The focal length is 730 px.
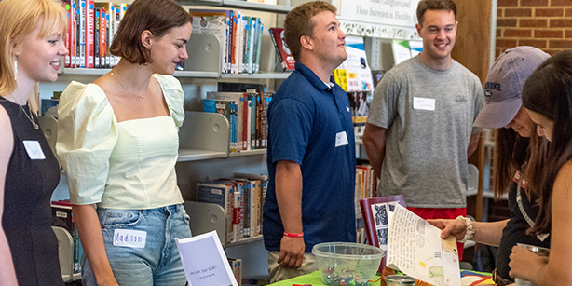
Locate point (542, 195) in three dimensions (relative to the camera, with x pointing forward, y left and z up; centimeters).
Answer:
(149, -53, -11)

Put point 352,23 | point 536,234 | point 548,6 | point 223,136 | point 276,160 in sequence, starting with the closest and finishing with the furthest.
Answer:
point 536,234 < point 276,160 < point 223,136 < point 352,23 < point 548,6

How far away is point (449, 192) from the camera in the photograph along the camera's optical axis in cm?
360

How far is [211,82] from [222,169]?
0.49 metres

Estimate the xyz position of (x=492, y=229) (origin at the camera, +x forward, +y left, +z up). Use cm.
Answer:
(214, -62, -26)

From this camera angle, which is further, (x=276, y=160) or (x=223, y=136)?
(x=223, y=136)

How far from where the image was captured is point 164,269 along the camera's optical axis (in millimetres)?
2299

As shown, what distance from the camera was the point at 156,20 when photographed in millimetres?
2347

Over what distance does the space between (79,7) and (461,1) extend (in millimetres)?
3055

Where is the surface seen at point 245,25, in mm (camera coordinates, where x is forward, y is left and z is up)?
(3674, 204, 592)

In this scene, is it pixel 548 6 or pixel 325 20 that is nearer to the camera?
pixel 325 20

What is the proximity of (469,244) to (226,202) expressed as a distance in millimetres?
2194

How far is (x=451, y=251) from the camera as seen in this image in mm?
2005

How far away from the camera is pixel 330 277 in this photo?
2.31 meters

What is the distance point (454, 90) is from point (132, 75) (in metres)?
1.82

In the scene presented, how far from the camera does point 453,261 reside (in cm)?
196

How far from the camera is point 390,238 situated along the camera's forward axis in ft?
6.10

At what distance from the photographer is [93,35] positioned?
3025 millimetres

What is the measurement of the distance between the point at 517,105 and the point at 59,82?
213cm

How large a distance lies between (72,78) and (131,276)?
4.48 feet

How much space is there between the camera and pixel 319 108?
2788mm

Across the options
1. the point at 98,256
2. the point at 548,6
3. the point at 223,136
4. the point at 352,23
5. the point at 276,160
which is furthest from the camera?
the point at 548,6

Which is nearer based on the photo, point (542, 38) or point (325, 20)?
point (325, 20)
